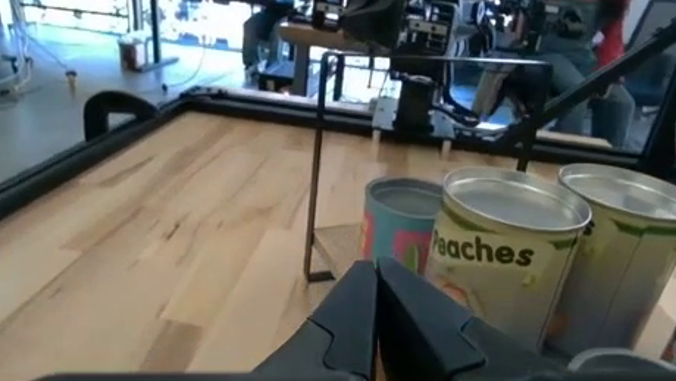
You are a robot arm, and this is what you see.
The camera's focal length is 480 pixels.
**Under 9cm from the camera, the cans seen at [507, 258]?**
No

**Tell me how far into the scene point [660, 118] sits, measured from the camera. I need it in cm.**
Point [660, 118] sits about 68.8cm away.

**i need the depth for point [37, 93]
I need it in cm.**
Roughly 336.3cm.

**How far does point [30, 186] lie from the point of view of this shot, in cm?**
It's 45.7cm away.

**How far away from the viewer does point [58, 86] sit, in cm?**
About 355.3cm.

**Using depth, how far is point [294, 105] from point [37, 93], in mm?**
Roughly 3339mm.

